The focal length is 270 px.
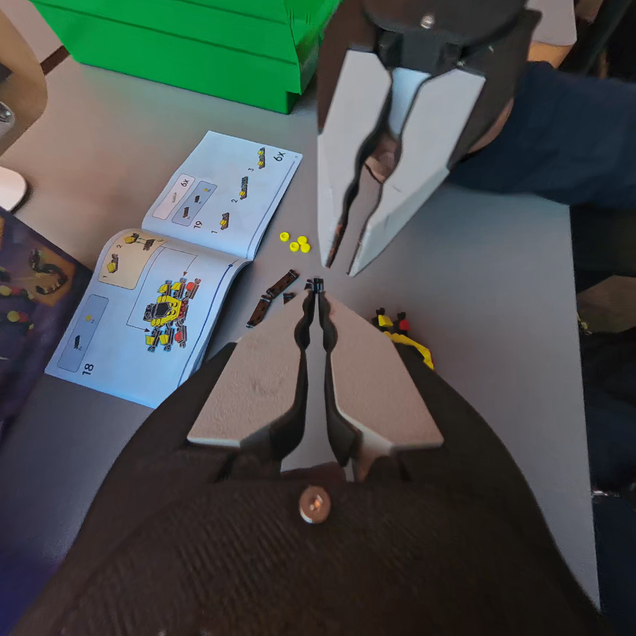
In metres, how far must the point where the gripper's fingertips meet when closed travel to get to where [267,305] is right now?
0.07

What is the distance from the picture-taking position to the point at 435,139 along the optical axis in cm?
12.0

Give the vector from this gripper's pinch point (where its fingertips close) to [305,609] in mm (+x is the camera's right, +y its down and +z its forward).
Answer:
(-2, 57, -114)

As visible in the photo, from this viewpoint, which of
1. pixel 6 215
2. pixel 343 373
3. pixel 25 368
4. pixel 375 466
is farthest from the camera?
pixel 25 368

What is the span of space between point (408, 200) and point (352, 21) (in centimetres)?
9.1

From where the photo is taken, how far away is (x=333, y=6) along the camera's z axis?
27.9 cm

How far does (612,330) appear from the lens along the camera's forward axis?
102.3cm

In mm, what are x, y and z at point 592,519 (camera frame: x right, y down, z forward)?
(169, 124, 164)

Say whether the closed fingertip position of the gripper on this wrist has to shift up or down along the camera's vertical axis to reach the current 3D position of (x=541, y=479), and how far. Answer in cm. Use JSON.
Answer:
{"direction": "down", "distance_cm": 11.9}

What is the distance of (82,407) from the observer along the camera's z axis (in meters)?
0.18

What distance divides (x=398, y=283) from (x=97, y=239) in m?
0.26

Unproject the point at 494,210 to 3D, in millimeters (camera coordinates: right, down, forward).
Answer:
(168, -102, 254)

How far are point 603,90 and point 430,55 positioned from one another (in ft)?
0.64

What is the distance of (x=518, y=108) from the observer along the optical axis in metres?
0.21

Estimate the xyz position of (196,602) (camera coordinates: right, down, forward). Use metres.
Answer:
(-0.018, 0.042, 0.039)

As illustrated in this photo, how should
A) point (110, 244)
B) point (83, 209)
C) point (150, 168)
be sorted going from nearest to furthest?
point (110, 244) < point (83, 209) < point (150, 168)

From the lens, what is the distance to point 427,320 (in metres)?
0.21

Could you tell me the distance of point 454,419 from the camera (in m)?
0.07

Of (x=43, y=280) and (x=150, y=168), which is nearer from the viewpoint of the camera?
(x=43, y=280)

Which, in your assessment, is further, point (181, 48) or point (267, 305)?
point (181, 48)

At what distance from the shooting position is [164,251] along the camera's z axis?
20.3 centimetres

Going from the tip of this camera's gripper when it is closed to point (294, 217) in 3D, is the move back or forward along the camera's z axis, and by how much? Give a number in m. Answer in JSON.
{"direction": "forward", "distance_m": 0.090}

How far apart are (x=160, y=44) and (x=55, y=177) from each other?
0.17 meters

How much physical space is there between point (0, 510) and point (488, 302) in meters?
0.35

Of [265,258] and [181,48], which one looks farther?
[181,48]

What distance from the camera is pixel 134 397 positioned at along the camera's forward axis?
0.580 feet

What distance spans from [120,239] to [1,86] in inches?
4.96
